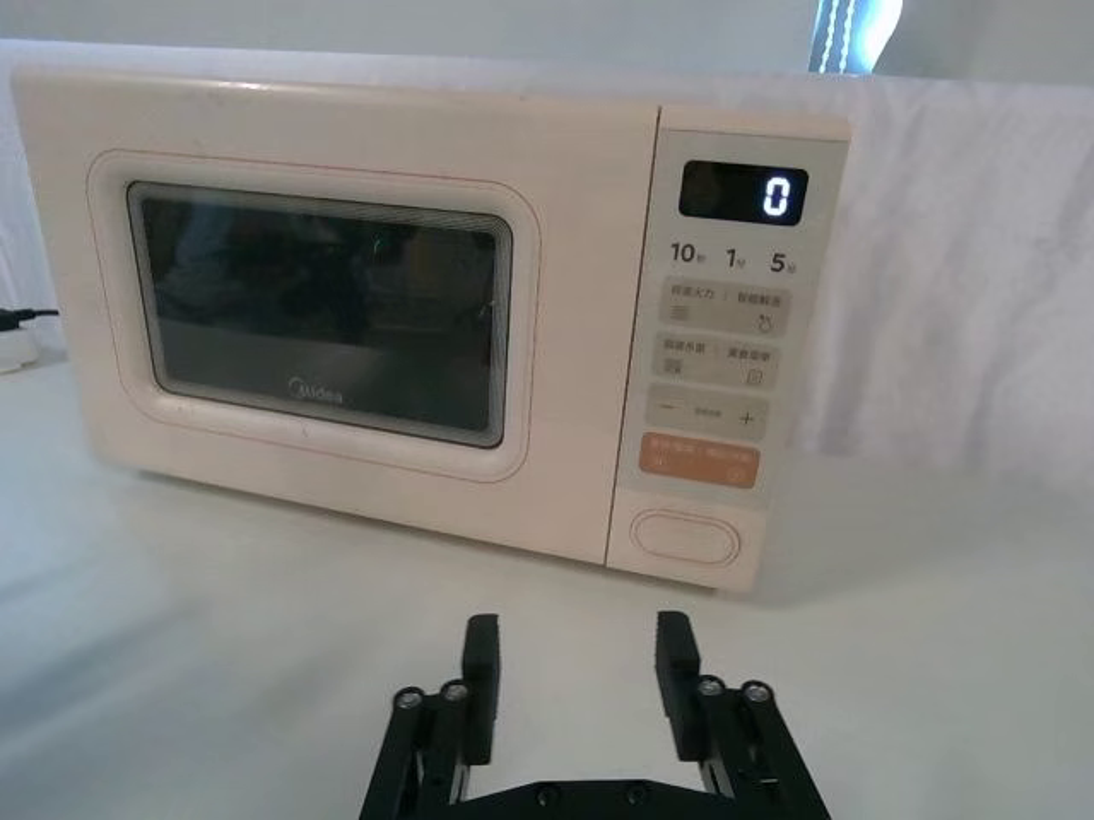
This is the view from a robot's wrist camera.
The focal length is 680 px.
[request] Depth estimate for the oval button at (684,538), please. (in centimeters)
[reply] Somewhere near 36.1 centimeters.
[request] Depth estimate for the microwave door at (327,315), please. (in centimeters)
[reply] Somewhere near 37.2 centimeters.
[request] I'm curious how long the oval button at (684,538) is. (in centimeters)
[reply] around 5.8 centimeters
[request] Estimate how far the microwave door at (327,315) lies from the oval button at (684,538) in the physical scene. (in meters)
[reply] Around 0.230 meters.
